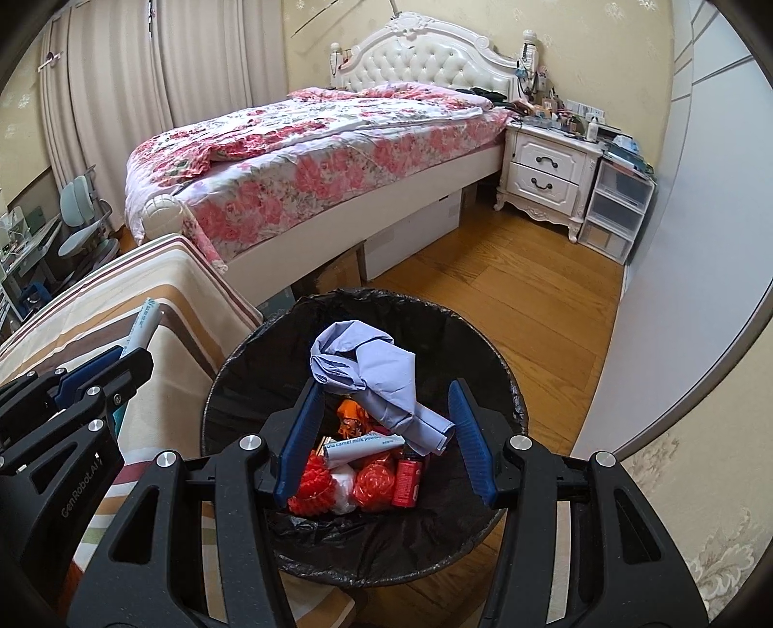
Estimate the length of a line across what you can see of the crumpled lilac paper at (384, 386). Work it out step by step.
Actual size ≈ 2.9 cm
Edges: (368, 411), (409, 351)
Size in pixels = √((409 - 368)² + (411 - 351)²) = 73 px
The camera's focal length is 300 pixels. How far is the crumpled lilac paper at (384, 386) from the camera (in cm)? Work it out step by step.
Distance from the camera = focal length · actual size / size in pixels = 300 · 2.9 / 73 = 11.9 cm
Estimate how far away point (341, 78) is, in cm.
212.2
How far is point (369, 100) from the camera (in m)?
1.336
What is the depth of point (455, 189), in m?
1.262
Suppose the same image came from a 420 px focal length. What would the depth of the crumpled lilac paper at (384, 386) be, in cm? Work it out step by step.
Distance from the camera = focal length · actual size / size in pixels = 420 · 2.9 / 73 = 16.7 cm
